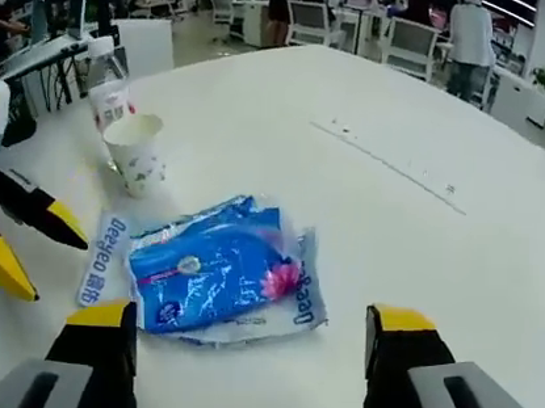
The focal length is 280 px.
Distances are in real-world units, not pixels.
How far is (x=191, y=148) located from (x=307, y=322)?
288mm

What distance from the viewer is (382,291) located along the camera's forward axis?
237 mm

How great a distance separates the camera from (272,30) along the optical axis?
2.969m

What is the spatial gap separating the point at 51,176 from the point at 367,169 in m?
0.463

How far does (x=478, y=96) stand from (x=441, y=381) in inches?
114.99

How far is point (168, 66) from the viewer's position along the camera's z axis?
1853mm

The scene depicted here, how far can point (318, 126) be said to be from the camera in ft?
1.485

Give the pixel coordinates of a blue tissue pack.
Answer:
(216,266)

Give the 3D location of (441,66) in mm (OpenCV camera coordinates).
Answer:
(1775, -1351, 2187)

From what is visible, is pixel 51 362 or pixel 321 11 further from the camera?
pixel 321 11

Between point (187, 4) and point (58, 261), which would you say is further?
point (187, 4)

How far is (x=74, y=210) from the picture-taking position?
274 millimetres

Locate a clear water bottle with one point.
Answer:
[107,102]

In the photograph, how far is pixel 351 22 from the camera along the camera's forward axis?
2.908 metres

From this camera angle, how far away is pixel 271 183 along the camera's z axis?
0.338m

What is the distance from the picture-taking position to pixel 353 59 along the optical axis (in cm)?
85.1

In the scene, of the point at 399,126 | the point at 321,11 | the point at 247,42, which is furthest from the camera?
the point at 247,42

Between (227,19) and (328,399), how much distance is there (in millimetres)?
4924

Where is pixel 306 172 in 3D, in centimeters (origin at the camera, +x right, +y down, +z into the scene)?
(4.5, -4.1, 35.9)

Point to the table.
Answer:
(445,207)

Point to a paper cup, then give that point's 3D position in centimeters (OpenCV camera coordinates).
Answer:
[137, 155], at (-13.5, -4.8, 25.2)
